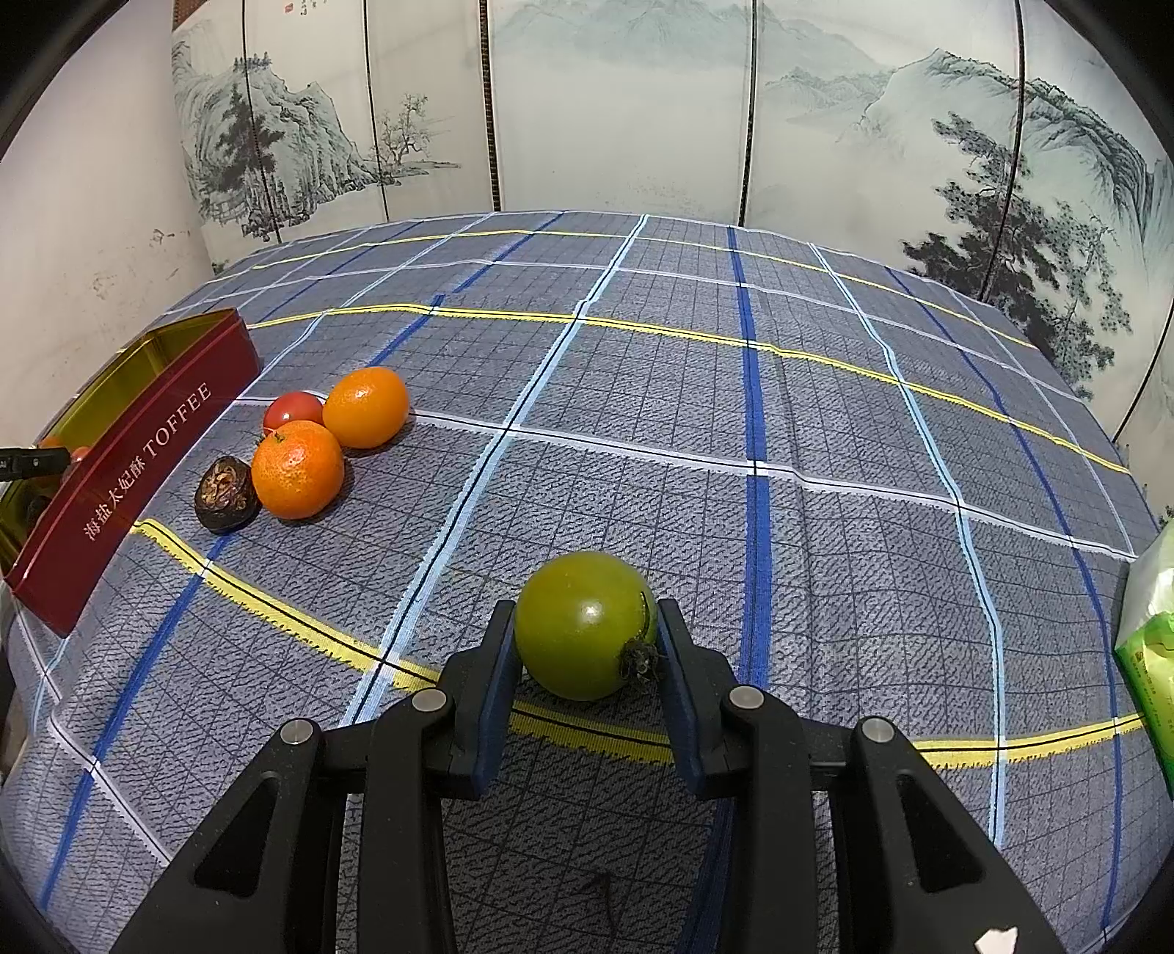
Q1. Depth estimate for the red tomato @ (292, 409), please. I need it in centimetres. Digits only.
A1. 16.7

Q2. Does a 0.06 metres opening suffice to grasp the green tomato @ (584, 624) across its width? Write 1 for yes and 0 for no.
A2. 1

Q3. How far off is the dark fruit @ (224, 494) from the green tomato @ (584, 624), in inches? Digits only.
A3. 6.3

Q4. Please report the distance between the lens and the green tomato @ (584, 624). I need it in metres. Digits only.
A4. 0.092

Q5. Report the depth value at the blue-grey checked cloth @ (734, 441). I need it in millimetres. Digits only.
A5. 180

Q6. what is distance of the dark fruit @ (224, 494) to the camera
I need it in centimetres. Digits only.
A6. 14.4

